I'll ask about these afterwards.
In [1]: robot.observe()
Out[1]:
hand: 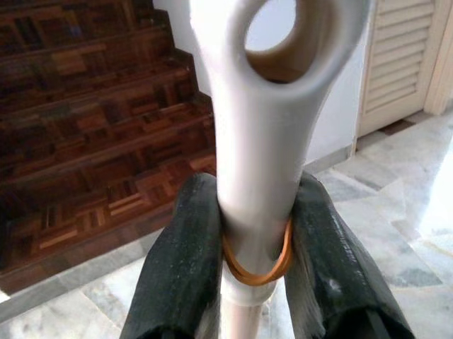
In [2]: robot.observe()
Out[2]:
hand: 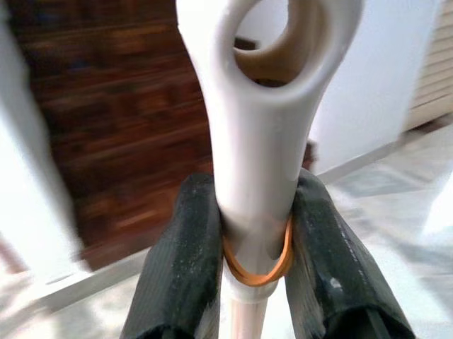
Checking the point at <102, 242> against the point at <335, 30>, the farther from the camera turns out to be the point at <102, 242>.
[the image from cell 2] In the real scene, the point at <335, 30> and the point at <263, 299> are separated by 9.3cm, point to point.
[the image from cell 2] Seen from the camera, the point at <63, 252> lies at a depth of 84.0cm.
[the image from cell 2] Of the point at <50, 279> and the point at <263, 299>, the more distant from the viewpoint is the point at <50, 279>.
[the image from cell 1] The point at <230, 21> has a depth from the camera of 7.0cm.
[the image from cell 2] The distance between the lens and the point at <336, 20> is 7.3cm.
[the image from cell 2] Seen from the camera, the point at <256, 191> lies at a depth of 6.7cm.
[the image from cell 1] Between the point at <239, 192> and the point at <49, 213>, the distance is 120.8cm.
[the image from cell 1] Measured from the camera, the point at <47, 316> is 93.2cm away.
